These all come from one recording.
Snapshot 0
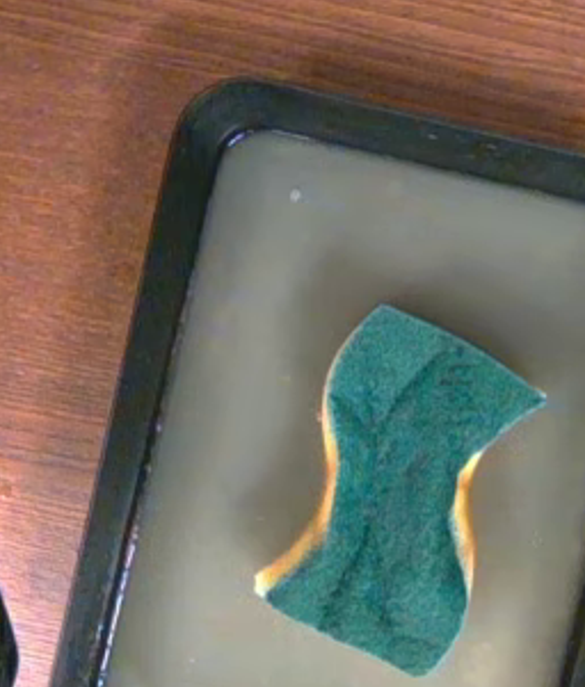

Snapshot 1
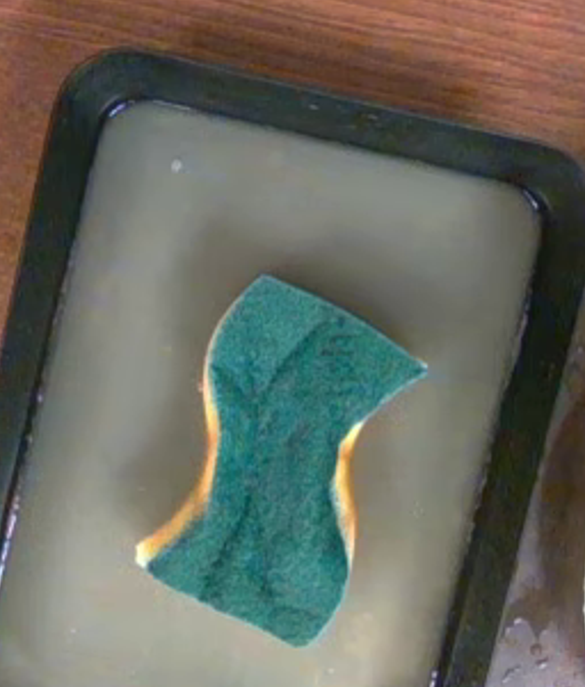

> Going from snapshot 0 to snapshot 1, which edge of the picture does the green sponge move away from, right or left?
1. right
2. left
1
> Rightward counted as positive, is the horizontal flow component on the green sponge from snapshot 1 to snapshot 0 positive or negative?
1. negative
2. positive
2
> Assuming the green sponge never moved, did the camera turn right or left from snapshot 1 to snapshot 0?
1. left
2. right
1
